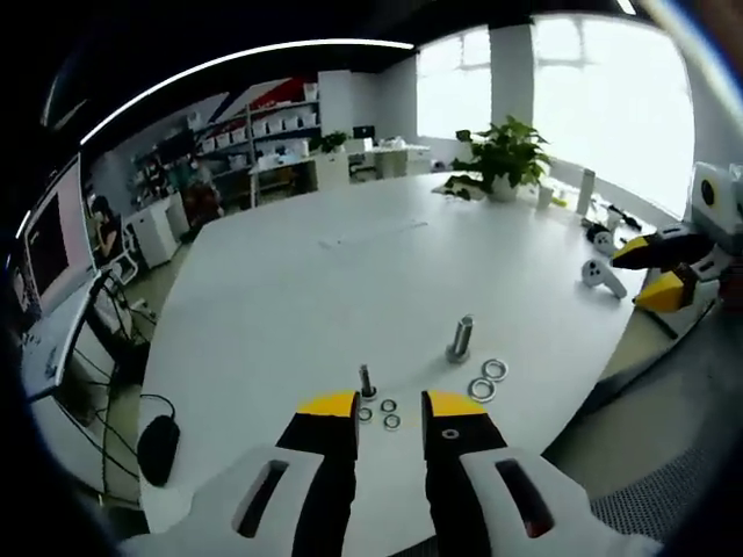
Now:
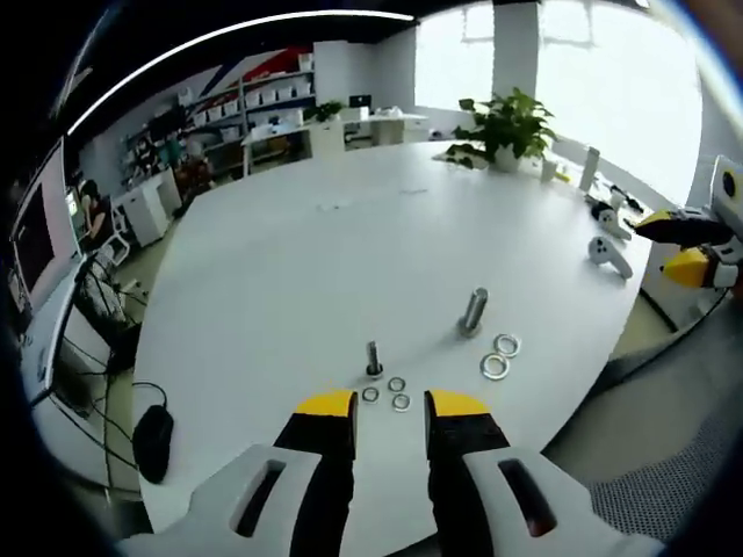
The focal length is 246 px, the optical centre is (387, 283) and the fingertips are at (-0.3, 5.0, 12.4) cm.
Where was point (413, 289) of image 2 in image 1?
[408, 318]
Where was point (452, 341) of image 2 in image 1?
[442, 366]
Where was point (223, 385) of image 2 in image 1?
[227, 400]
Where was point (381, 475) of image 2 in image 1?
[375, 486]
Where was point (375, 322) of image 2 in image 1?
[370, 349]
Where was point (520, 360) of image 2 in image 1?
[507, 383]
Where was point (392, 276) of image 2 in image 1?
[389, 307]
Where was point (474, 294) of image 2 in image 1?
[460, 323]
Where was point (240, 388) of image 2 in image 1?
[243, 403]
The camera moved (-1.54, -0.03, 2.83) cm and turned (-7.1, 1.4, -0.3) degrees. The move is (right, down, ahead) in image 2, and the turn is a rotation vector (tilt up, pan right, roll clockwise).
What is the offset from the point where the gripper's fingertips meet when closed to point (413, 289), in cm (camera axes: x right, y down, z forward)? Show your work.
In image 1: (408, 318)
Lens distortion: too large to triangulate
Depth: about 35.4 cm
Right of the camera = (x - centre x) * depth / focal length = (413 - 387) * 35.4 / 246 = 3.7 cm
Down from the camera = (y - centre y) * depth / focal length = (289 - 283) * 35.4 / 246 = 0.9 cm
From the fingertips = (right, down, depth) - fingertips = (3.7, 0.9, 35.4) - (-0.3, 5.0, 12.4) = (4.0, -4.1, 23.0) cm
Between the fingers? no
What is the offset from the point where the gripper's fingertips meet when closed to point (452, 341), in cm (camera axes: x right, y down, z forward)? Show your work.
In image 1: (442, 366)
Lens distortion: small
Without the rotation = (442, 366) rotated by (7.1, -1.4, 0.3) degrees = (434, 333)
Parallax in x = 434 - 452 = -18 px
Pixels from centre = 434 - 387 = 47 px
Depth = (focal length * move right - pixels from centre * move ahead) / parallax = (246 * (-1.54) - 47 * 2.83) / (-18) = (-378.84 - 133.01) / (-18) = -511.85 / (-18) = 28.4 cm
Right of the camera: about 7.8 cm
Down from the camera: about 7.1 cm
From the fingertips = (right, down, depth) - fingertips = (7.8, 7.1, 28.4) - (-0.3, 5.0, 12.4) = (8.1, 2.1, 16.0) cm
Between the fingers? no
